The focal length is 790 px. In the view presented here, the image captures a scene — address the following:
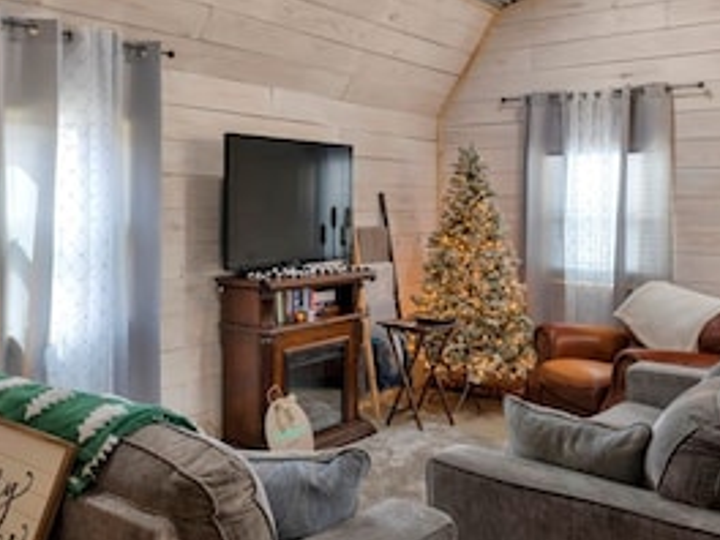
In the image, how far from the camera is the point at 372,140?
18.5ft

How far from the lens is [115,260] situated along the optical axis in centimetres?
352

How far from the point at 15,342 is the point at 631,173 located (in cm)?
406

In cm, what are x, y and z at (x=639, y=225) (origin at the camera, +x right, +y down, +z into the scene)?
(170, -30, 552)

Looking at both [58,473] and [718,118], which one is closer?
[58,473]

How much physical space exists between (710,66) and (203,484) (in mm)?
4895

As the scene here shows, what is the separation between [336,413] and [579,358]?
4.72ft

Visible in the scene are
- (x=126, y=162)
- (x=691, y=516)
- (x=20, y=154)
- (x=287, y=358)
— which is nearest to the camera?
(x=691, y=516)

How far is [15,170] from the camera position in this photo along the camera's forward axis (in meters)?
3.02

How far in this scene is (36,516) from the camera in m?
1.47

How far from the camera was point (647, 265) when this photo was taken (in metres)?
5.51

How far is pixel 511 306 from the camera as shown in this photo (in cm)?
521

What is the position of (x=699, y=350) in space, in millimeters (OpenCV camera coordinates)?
(1709, 407, 4674)

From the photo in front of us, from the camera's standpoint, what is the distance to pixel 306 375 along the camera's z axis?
4601 millimetres

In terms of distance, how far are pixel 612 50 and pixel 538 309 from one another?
179 centimetres

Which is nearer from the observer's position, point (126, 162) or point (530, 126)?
point (126, 162)

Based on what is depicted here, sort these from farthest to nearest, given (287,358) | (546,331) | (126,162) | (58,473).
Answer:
(546,331) → (287,358) → (126,162) → (58,473)

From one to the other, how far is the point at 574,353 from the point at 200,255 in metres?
2.29

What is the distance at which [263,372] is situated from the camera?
422 cm

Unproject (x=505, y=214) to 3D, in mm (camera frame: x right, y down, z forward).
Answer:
(984, -417, 6074)

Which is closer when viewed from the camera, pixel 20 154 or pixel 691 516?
pixel 691 516

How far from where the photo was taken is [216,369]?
4.45m

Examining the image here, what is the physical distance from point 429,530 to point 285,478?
38cm
